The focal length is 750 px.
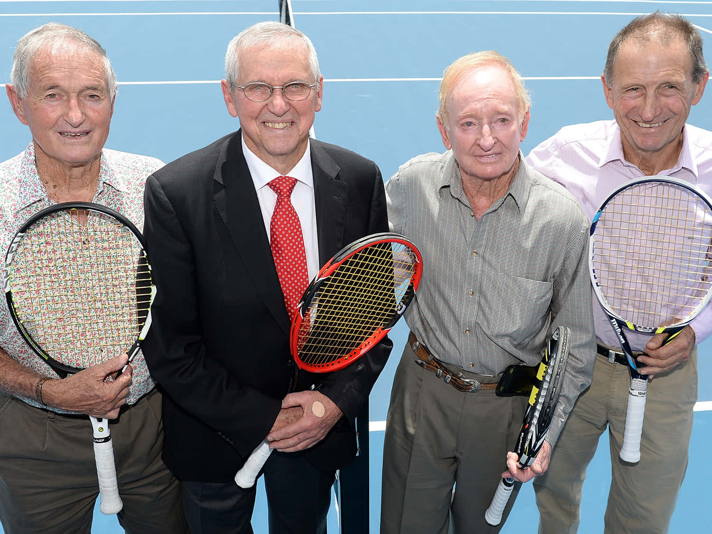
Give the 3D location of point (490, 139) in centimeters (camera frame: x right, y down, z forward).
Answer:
(47, -45, 266)

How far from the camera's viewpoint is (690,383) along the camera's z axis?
3.18 m

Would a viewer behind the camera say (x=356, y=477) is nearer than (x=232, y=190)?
No

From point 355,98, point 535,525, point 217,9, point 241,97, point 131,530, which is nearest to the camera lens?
point 241,97

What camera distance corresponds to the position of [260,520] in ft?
13.4

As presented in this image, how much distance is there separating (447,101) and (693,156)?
1108 millimetres

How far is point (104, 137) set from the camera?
9.03ft

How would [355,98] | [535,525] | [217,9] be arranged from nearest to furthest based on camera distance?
[535,525]
[355,98]
[217,9]

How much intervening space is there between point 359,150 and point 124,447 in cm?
537

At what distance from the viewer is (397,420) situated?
3.12 m

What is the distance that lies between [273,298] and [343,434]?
0.65 metres

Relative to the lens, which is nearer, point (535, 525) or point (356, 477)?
point (356, 477)

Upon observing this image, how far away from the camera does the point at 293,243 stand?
2.63 meters

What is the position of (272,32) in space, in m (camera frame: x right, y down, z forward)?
(-0.28, -0.78, 2.50)

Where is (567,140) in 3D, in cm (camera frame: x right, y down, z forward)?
(91, -54, 324)

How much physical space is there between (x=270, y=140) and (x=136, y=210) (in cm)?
63

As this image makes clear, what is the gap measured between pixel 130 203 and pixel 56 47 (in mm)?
598

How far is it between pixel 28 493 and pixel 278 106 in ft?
5.71

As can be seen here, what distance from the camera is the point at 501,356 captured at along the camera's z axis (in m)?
2.86

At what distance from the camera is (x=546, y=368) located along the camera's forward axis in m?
2.67

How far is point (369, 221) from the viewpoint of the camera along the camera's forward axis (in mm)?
2758

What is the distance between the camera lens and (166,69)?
10234 mm
